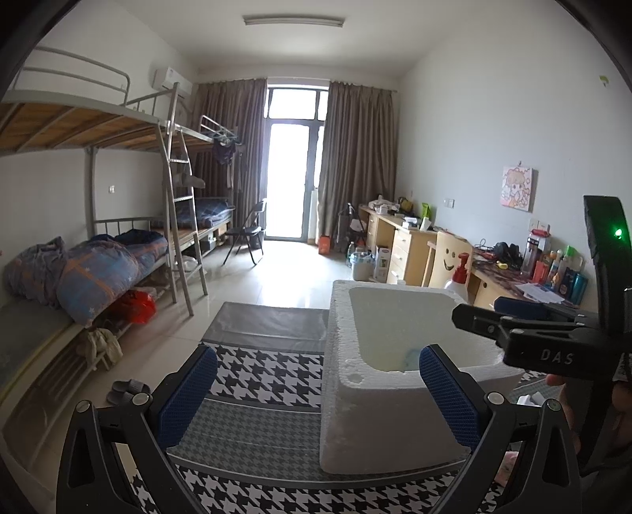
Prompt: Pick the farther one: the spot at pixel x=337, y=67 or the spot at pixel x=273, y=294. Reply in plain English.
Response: Comparing how far the spot at pixel x=337, y=67 and the spot at pixel x=273, y=294 are from the camera, the farther is the spot at pixel x=337, y=67.

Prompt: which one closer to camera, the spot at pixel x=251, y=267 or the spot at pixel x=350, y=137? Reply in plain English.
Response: Of the two, the spot at pixel x=251, y=267 and the spot at pixel x=350, y=137, the one nearest the camera is the spot at pixel x=251, y=267.

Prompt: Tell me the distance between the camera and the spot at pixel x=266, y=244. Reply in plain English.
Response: The range from the camera to the spot at pixel x=266, y=244 is 3.68 m.

